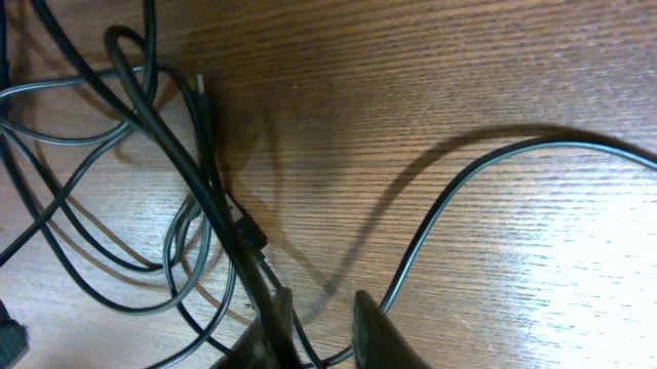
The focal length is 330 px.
what's the real distance the surface at x=53, y=343 to the surface at x=354, y=62
Measure in inches. Return JSON.
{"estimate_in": 11.9}
Roughly how far is the surface at x=585, y=167 from the surface at x=74, y=93 in the actual scene? Measure in inches. Return JSON.
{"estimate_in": 8.2}
If I'm looking through this camera, how far away is the surface at x=585, y=167? Measure in inches. Return JSON.
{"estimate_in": 3.9}
What's the additional depth of the surface at x=228, y=161 compared with the surface at x=354, y=62? Measure in inches. Return JSON.
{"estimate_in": 1.2}
Depth reading at the surface at x=74, y=93? Measure in inches. Return JSON.
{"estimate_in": 6.1}
